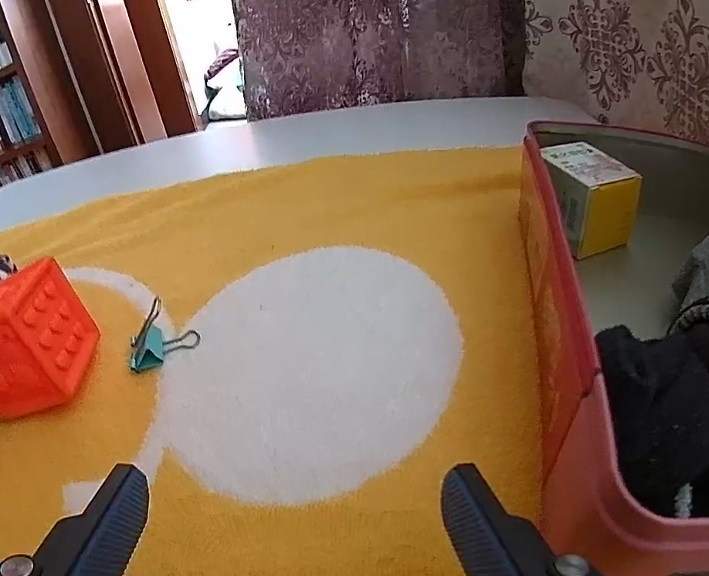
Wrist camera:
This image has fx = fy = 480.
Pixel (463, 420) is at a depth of 7 inches.
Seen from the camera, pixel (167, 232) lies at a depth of 12 inches.
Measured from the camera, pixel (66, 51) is 44 inches away.
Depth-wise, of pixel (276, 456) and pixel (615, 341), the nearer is pixel (615, 341).
